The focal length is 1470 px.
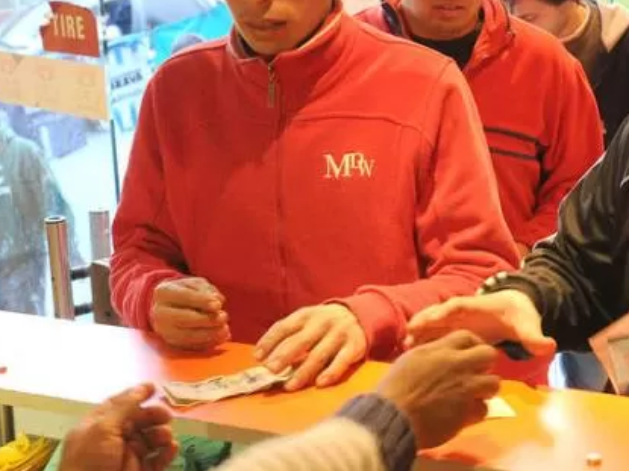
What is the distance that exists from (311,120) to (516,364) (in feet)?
1.88

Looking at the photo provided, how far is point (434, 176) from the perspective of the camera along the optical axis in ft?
7.07

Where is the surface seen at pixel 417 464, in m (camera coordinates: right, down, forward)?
(0.11, 0.25, 1.58)

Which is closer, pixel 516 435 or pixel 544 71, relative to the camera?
pixel 516 435

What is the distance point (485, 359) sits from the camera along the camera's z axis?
1.55 metres

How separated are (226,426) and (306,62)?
27.0 inches

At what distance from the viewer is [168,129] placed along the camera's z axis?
2248 millimetres

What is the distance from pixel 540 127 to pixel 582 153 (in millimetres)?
109

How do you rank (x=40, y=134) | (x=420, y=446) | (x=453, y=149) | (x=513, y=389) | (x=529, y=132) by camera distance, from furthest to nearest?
(x=40, y=134) > (x=529, y=132) > (x=453, y=149) > (x=513, y=389) > (x=420, y=446)

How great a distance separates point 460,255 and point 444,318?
0.31 metres

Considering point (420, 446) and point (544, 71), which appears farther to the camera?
point (544, 71)

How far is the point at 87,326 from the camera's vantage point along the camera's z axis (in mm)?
2105

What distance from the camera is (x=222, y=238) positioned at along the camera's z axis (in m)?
2.19

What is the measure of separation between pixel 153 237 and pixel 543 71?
3.75 feet

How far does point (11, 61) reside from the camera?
12.8 ft

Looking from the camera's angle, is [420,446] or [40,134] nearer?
[420,446]

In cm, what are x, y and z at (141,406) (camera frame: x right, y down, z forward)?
(-19, 19, 161)

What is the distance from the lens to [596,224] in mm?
1879

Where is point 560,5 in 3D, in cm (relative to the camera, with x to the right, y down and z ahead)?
(61, -58, 365)

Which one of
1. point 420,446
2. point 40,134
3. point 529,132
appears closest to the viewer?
point 420,446

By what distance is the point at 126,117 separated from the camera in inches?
151

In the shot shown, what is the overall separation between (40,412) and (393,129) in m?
0.69

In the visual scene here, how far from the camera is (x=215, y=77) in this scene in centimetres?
223
